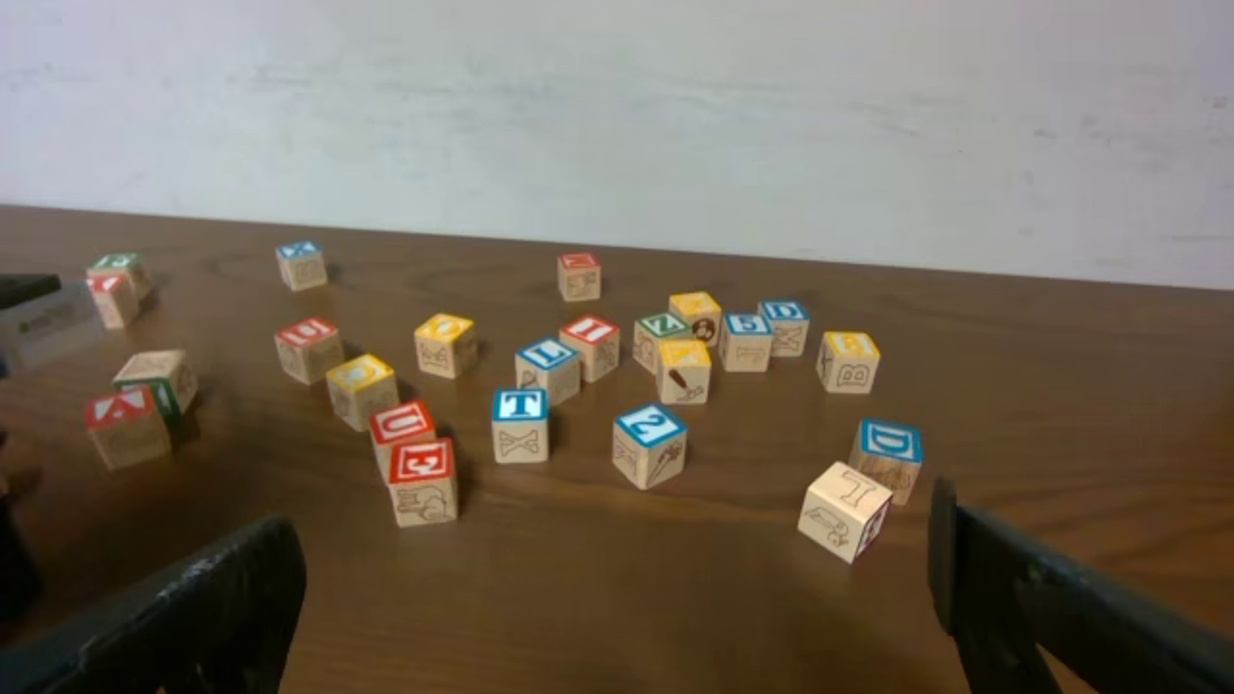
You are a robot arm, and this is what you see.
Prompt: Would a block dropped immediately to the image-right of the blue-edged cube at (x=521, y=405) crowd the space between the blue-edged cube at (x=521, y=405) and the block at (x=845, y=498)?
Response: Yes

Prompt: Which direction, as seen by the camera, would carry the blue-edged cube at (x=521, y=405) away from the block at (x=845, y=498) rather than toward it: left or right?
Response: Left

